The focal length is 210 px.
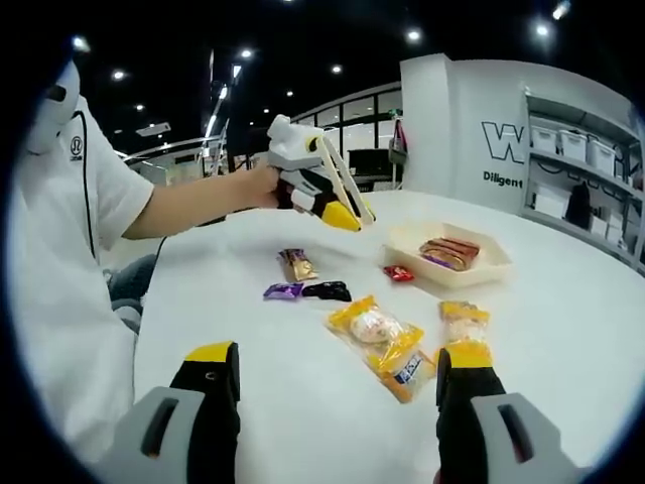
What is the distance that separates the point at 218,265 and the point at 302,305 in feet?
0.563

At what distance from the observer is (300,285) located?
233 millimetres

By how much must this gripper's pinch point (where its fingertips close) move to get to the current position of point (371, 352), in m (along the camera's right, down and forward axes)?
(0.018, 0.024, 0.022)

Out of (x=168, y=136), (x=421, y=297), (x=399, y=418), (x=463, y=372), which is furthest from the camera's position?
(x=168, y=136)

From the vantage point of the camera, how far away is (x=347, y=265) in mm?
294

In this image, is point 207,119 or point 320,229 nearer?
point 320,229

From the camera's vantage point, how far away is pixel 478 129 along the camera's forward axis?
1824 millimetres

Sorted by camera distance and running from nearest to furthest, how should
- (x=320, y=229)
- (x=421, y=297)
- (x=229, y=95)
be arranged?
(x=421, y=297), (x=320, y=229), (x=229, y=95)

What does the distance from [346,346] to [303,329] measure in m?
0.042

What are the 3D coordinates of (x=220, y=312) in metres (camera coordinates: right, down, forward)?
(-0.119, 0.066, 0.195)

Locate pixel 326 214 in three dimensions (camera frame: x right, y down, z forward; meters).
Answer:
(-0.009, -0.044, 0.259)

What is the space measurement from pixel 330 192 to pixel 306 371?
0.213 m

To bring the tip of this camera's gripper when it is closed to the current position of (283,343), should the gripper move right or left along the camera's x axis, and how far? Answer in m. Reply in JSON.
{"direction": "left", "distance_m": 0.052}

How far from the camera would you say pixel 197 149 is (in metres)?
3.814

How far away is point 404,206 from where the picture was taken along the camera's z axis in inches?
27.52

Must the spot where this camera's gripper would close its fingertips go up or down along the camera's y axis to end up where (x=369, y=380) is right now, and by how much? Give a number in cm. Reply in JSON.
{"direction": "down", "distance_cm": 3.6}

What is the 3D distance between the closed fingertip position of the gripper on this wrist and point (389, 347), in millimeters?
41

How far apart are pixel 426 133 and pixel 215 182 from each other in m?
2.696

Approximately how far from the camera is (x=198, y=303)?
0.206 m

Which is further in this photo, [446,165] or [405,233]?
[446,165]

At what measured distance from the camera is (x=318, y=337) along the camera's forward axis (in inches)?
6.69

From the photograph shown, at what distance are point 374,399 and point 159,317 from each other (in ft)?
0.764

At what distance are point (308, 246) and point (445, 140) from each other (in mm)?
2557

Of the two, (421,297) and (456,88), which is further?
(456,88)

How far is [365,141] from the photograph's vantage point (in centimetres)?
336.5

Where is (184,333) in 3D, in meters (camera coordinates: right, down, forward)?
(-0.145, 0.081, 0.159)

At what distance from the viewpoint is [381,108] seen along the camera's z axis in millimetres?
2884
